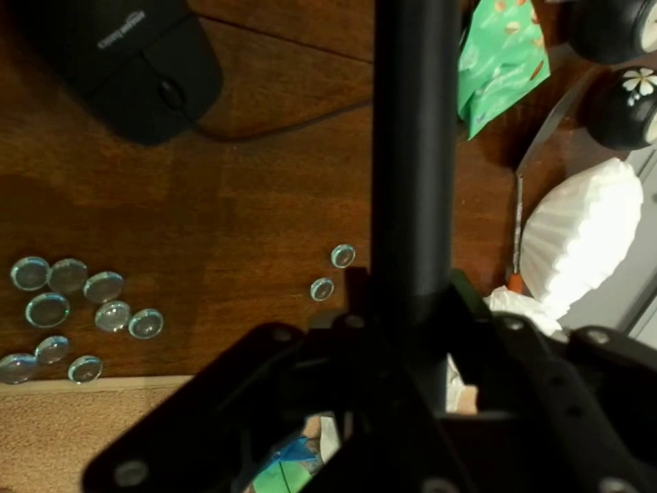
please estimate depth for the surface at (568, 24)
14.5 inches.
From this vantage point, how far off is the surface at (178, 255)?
11.6 inches.
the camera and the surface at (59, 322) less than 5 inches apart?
No.
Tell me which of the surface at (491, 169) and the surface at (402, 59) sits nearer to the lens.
The surface at (402, 59).
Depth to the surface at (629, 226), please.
18.8 inches.
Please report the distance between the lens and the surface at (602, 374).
4.6 inches.
